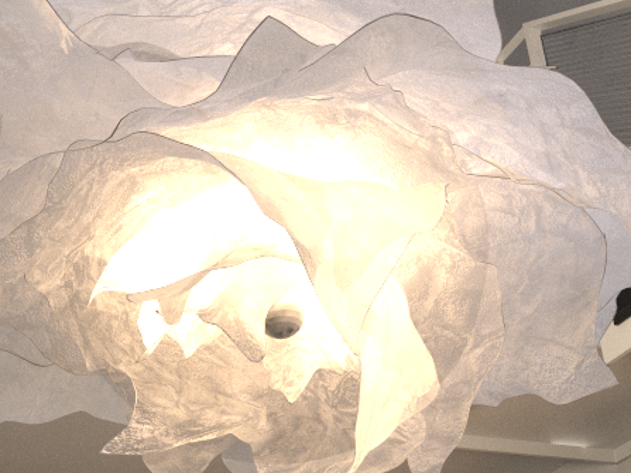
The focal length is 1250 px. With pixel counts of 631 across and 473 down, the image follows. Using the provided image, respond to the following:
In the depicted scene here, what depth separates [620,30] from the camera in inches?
142

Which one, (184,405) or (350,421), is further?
(350,421)

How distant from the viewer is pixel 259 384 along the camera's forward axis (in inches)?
63.7

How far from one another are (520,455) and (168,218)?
3.73 metres

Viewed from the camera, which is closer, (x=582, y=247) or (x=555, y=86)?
(x=555, y=86)

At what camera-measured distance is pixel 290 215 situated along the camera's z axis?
1.21 meters

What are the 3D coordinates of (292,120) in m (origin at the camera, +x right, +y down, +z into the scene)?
(-0.02, -0.12, 1.33)

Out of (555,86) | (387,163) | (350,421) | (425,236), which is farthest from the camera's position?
(350,421)

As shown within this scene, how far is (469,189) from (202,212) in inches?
13.4

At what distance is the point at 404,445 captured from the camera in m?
1.55

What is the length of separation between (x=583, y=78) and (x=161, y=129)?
2656 millimetres

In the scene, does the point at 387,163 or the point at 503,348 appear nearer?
the point at 387,163

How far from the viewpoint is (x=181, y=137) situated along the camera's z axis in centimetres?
138

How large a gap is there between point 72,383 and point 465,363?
1.85ft

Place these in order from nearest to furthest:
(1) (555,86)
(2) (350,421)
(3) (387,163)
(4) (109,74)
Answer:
(4) (109,74) < (1) (555,86) < (3) (387,163) < (2) (350,421)

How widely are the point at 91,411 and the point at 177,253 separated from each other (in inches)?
21.4

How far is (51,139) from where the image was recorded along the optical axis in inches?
47.2

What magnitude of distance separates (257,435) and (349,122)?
0.45 meters

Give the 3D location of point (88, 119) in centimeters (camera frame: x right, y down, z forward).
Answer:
(-22, -11, 120)

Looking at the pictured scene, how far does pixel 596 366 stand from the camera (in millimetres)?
1542

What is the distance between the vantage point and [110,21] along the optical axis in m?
1.27

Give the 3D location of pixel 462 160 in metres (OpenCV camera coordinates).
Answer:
(0.16, -0.08, 1.42)

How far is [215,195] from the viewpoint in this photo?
1332 mm
